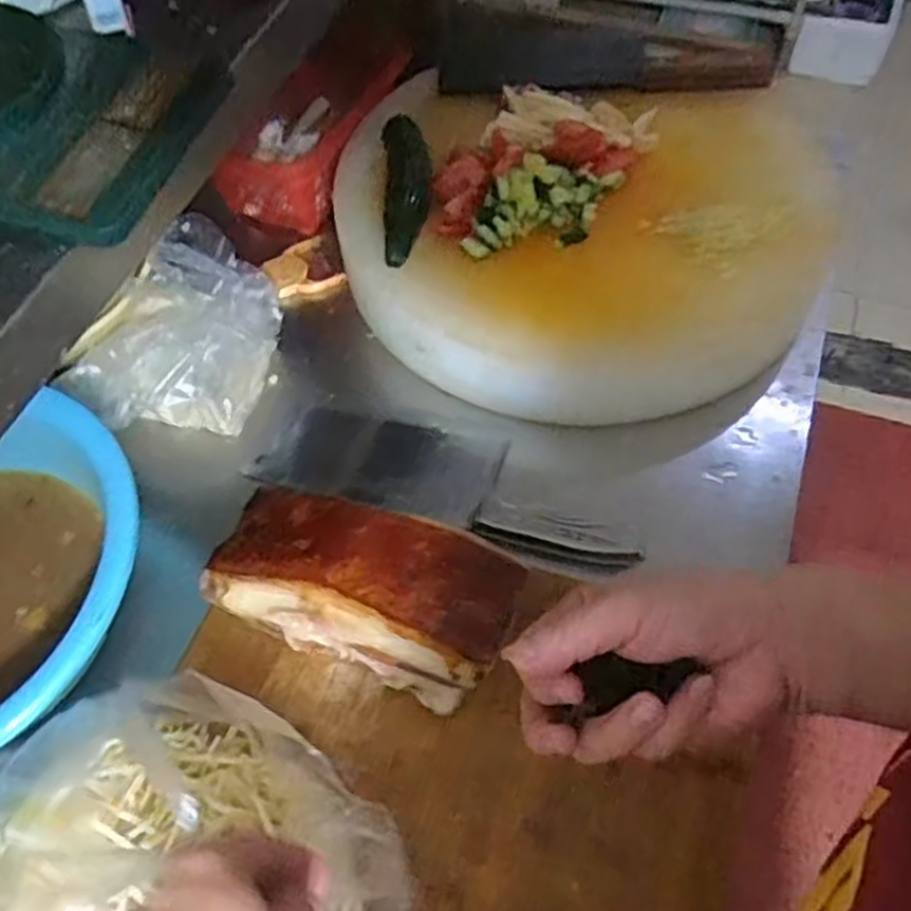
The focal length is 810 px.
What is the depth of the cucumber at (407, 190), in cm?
63.5
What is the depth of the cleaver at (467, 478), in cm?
59.7
